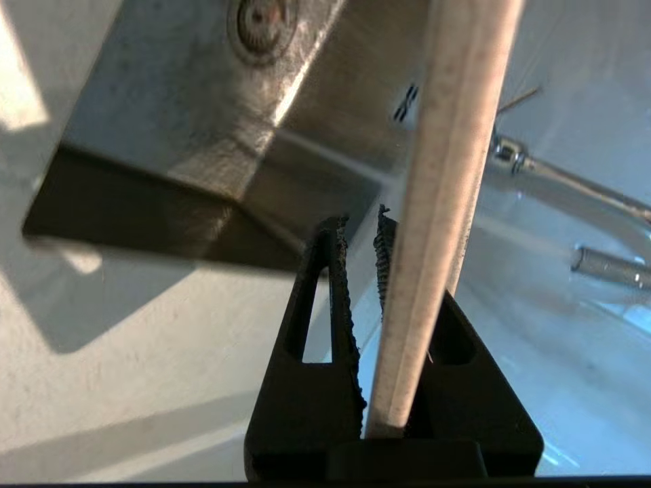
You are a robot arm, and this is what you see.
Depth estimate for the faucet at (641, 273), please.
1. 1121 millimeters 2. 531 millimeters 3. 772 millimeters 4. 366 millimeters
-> 4.
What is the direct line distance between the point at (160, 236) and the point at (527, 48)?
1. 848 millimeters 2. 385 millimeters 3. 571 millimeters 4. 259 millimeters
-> 3.
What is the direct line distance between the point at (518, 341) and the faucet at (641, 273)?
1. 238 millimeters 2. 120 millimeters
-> 1.
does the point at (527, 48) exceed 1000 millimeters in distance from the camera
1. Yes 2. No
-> 2.
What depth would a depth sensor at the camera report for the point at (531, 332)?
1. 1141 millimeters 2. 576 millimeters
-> 2.
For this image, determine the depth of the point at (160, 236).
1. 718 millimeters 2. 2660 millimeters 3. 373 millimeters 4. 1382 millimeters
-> 3.
